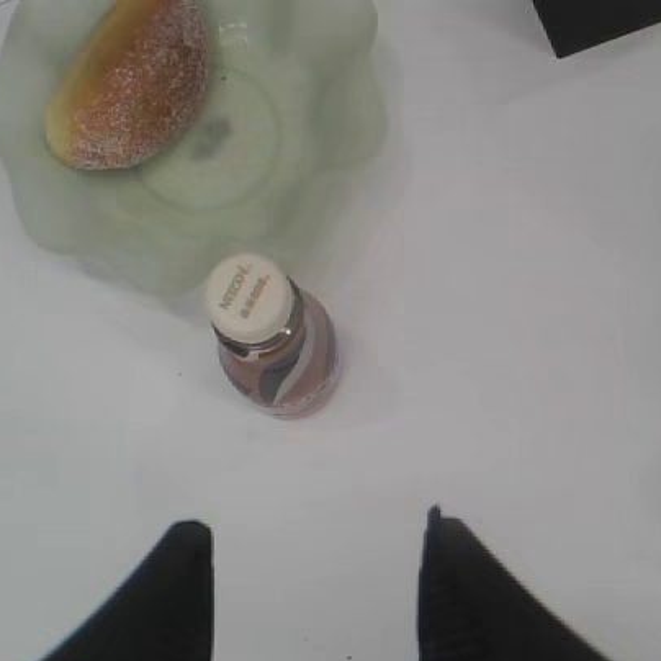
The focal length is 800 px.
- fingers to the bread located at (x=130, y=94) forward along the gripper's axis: 0.35m.
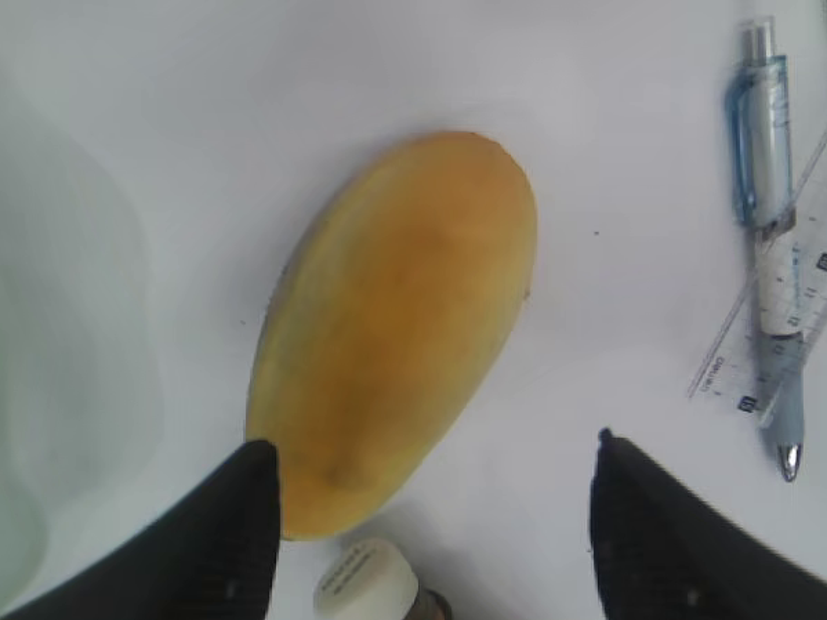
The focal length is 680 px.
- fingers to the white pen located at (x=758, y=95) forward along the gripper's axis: 0.10m.
